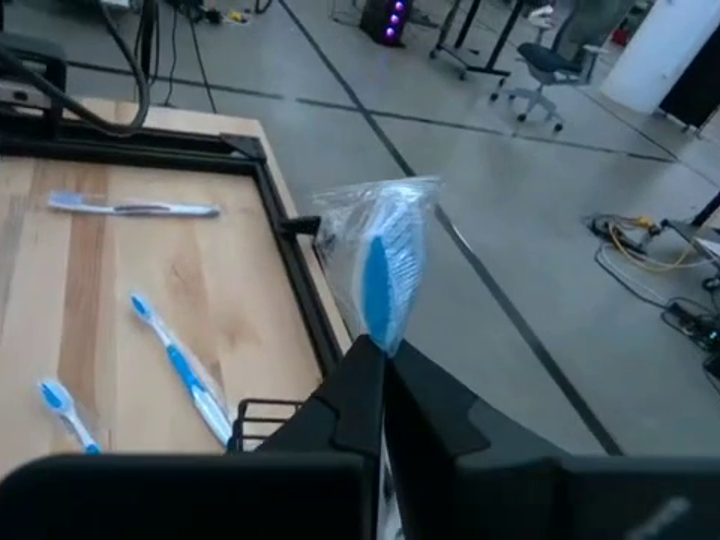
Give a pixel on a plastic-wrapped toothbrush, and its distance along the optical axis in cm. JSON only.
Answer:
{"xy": [378, 263], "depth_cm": 10.0}

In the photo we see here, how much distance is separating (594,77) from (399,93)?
3506mm

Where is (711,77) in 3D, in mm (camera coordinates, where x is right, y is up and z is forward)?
(3781, 2076, 5415)

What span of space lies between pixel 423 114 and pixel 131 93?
2.03m

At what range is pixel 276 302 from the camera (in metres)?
0.52

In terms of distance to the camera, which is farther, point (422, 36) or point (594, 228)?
point (422, 36)

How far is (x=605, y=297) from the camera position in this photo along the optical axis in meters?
2.50

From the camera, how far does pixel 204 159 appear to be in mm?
649

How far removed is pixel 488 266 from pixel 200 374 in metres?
2.08

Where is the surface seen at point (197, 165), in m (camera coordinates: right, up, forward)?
(-0.220, 0.141, 0.647)

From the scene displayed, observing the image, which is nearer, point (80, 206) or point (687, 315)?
point (80, 206)

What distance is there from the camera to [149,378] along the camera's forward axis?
404mm

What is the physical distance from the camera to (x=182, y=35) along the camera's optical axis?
3.27 m

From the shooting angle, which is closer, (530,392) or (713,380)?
(530,392)

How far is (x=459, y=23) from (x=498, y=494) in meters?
5.73

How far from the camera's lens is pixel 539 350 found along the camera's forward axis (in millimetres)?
2008

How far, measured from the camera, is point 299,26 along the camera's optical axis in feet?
14.02

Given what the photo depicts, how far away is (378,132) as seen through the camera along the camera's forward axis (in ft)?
10.18
